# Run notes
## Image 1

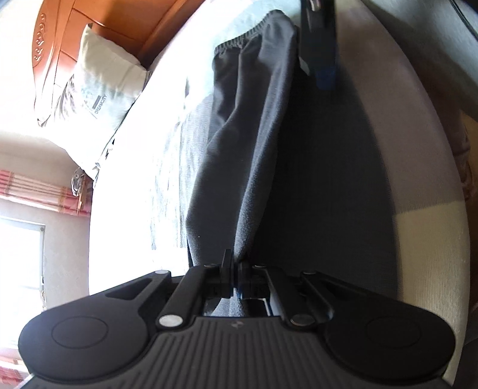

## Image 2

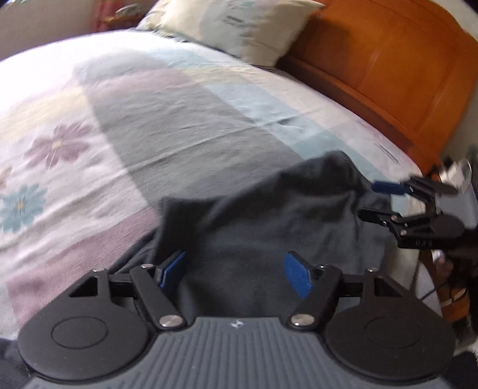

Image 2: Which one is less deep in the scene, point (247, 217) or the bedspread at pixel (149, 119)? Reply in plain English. The nearer one is point (247, 217).
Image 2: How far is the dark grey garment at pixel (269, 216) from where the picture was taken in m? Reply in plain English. Maybe 0.226 metres.
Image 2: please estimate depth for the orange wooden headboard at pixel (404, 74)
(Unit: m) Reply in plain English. 0.508 metres or so.
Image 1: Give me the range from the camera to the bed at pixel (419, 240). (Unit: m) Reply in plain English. Maybe 0.106 metres.
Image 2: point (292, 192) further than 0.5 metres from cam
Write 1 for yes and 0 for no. 0
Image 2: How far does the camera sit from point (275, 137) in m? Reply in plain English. Maybe 0.367 metres.
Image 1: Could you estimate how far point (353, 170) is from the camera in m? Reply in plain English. About 0.147 metres from the camera.
